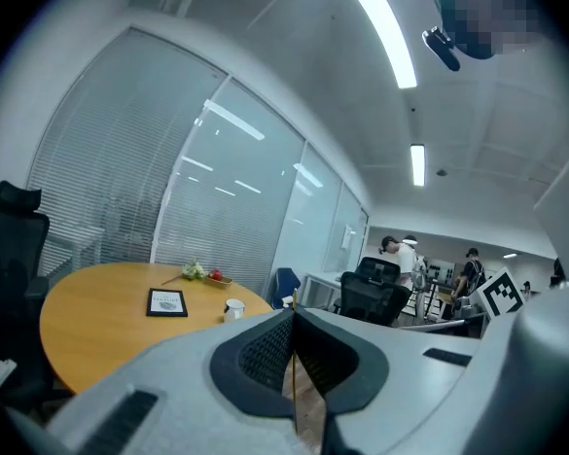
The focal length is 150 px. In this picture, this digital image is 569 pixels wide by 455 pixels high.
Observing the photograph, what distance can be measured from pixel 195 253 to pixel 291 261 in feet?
3.542

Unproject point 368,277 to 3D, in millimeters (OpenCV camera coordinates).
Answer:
(585, 348, 909)

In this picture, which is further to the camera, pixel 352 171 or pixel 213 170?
pixel 352 171

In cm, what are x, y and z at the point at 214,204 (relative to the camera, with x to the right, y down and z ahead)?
(-54.4, -18.1, 108.2)

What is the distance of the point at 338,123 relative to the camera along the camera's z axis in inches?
86.64

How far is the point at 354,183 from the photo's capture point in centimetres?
275.7

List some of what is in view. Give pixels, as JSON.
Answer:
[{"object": "spoon", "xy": [293, 370]}]

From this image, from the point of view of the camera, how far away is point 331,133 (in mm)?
2054

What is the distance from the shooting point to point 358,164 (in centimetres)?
285.8

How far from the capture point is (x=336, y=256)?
2573mm

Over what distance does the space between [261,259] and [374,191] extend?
12.880ft

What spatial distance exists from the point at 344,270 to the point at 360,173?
85.96 inches

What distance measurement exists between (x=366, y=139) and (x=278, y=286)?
3192 millimetres

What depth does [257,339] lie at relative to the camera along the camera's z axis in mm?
61

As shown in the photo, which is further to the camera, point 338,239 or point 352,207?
point 352,207

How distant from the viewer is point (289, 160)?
155.2cm

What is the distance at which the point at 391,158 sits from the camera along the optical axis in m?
2.788

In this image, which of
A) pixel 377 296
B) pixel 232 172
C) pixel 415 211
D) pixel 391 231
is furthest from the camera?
pixel 391 231
